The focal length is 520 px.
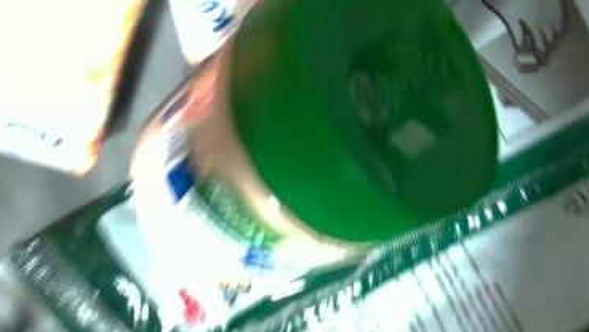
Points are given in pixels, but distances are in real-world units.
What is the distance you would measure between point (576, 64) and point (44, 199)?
191mm

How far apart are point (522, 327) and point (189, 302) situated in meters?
0.122

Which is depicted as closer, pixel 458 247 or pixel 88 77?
pixel 88 77

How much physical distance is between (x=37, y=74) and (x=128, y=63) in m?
0.033

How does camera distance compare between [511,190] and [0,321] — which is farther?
[0,321]

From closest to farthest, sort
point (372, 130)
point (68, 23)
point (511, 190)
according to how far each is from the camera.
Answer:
point (372, 130) < point (68, 23) < point (511, 190)

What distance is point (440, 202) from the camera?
0.326 ft

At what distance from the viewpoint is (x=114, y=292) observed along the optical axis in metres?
0.196

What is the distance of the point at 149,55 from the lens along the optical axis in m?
0.176

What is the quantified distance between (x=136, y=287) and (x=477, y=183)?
139mm

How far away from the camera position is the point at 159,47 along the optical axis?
6.91 inches

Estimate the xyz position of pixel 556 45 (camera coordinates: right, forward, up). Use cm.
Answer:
(8.4, 16.9, 3.8)

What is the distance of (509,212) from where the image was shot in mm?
180

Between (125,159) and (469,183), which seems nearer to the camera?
(469,183)

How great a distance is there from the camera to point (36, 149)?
159 millimetres

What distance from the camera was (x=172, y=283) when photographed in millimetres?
194

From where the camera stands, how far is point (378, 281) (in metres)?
0.190

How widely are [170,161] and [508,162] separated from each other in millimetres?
115

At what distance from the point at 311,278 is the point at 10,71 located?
119mm

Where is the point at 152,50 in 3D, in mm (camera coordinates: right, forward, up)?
(-47, 175, 38)

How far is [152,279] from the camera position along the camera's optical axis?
19.4 cm

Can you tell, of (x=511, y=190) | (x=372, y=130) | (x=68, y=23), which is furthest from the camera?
(x=511, y=190)

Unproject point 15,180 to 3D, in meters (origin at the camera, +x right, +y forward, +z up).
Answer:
(-0.103, 0.190, -0.005)
